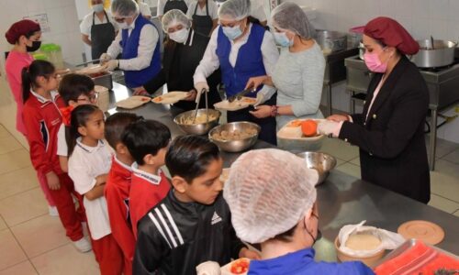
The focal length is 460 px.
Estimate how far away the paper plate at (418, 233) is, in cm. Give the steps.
Edges: (399, 226), (444, 237)
Real size ≈ 17.6 cm
Apparent size = √((444 − 399)² + (237 − 226)²) = 46 px
Depth = focal length × real size / apparent size = 460 × 17.6 / 46 = 176.0 cm
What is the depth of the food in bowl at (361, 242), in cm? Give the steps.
Edges: (345, 241), (381, 241)
Real size ≈ 13.1 cm
Apparent size = 381 − 345 = 36 px
Depth = focal length × real size / apparent size = 460 × 13.1 / 36 = 167.4 cm
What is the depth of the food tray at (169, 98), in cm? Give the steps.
Edges: (155, 103), (187, 91)
Real size ≈ 25.3 cm
Apparent size = √((187 − 155)² + (103 − 91)²) = 34 px
Depth = focal length × real size / apparent size = 460 × 25.3 / 34 = 342.3 cm
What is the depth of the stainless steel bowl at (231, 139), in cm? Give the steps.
Edges: (208, 136), (259, 132)
Real size ≈ 29.4 cm
Apparent size = √((259 − 208)² + (136 − 132)²) = 51 px
Depth = focal length × real size / apparent size = 460 × 29.4 / 51 = 265.2 cm
